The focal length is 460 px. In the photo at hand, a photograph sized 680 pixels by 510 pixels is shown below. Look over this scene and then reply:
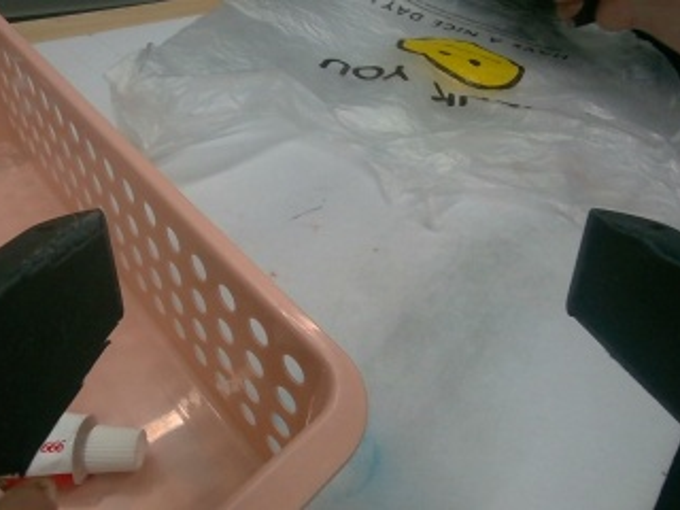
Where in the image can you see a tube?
[98, 447]

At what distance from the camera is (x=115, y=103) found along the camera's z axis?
321 mm

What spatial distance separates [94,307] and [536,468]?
18.0 cm

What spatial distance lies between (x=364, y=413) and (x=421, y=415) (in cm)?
10.2

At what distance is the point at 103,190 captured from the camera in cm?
17.9

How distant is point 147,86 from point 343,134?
15.2 centimetres

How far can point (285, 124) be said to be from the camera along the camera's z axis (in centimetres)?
32.9

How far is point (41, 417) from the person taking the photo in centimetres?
6.2

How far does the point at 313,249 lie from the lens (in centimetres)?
25.2

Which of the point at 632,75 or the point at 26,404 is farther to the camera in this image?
the point at 632,75

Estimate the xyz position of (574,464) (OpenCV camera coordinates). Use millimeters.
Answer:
(95, 85, 190)

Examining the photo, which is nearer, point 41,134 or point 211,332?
point 211,332

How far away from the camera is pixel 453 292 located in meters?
0.246

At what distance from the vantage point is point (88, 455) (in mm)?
145

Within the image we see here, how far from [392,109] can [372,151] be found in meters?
0.064

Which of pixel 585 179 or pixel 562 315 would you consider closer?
pixel 562 315

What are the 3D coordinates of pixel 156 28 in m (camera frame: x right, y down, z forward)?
(-0.169, -0.208, 0.415)

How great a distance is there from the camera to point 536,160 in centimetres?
35.1
